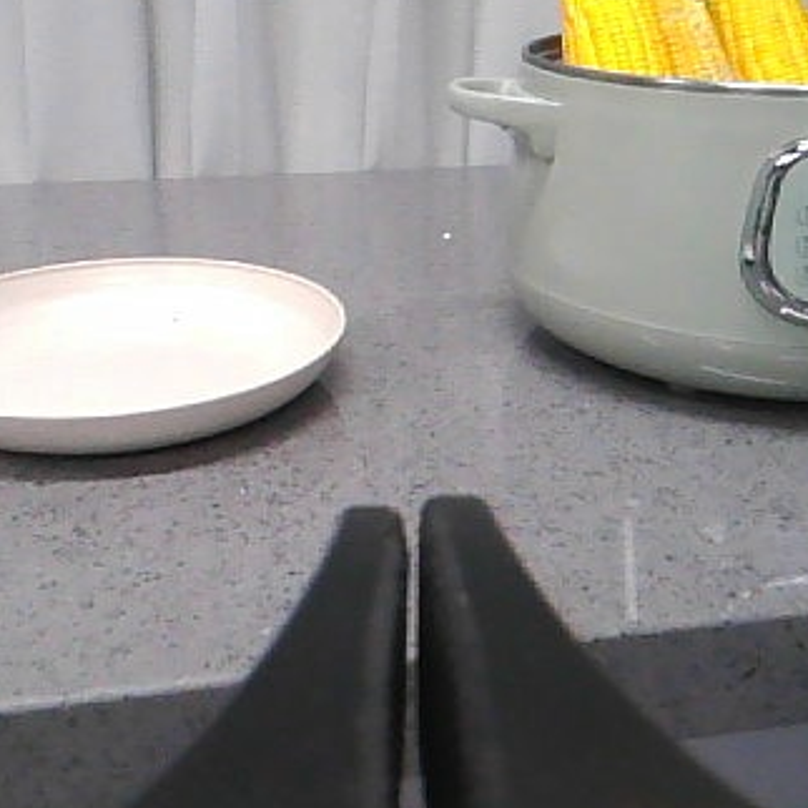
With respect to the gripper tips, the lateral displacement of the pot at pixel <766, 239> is 13.8 cm to the right.
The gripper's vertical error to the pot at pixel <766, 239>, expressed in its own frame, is 8.6 cm down.
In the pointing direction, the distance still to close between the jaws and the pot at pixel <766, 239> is 33.0 cm.
